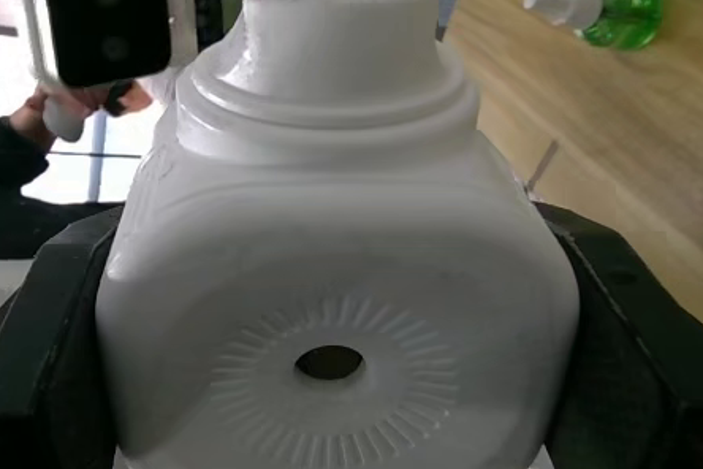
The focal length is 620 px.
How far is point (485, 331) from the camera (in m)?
0.070
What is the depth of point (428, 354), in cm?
7.3
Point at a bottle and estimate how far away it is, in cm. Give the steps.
Position in the image: (615, 11)
Edge pixels: (525, 1), (661, 18)
Apparent span = √((661 - 525)² + (18 - 1)²) = 137 px
Real span ≈ 8.9 cm
Distance from the camera = focal length · real span / apparent span = 620 · 8.9 / 137 = 40.3 cm
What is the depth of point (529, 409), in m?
0.075
